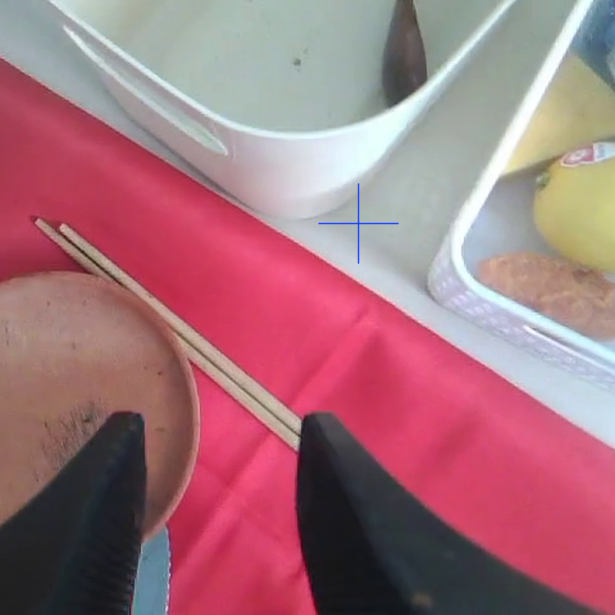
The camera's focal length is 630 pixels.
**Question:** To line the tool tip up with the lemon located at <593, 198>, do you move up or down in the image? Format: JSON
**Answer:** {"estimate": "up"}

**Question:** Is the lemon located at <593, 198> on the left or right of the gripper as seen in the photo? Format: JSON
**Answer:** {"estimate": "right"}

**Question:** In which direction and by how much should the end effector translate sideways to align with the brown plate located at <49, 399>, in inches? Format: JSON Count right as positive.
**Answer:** {"right_in": -3.4}

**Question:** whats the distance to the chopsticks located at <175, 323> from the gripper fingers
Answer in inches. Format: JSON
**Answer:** {"estimate_in": 8.0}

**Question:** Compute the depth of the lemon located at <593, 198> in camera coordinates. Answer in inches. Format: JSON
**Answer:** {"estimate_in": 10.6}

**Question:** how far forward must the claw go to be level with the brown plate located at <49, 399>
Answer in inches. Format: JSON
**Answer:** {"estimate_in": 7.1}

